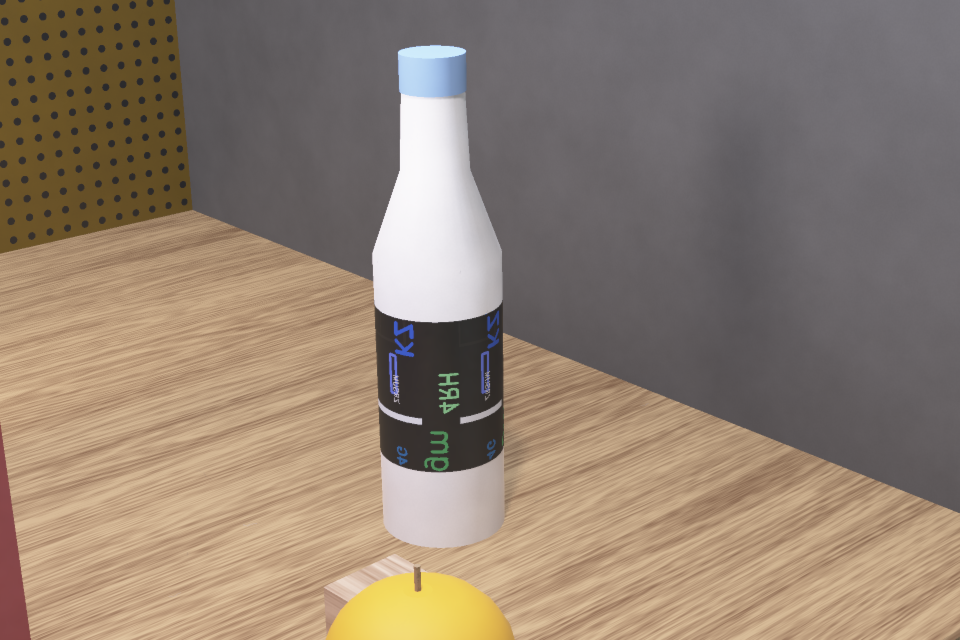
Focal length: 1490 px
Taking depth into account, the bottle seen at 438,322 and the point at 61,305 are 17.9 inches apart.
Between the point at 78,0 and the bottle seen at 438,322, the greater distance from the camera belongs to the point at 78,0.
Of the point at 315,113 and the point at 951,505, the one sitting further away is the point at 315,113.
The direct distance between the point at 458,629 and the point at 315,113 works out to 24.2 inches.
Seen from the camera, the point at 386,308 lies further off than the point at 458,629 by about 5.9 inches.
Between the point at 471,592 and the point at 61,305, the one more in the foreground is the point at 471,592.
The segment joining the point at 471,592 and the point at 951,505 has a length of 11.9 inches.
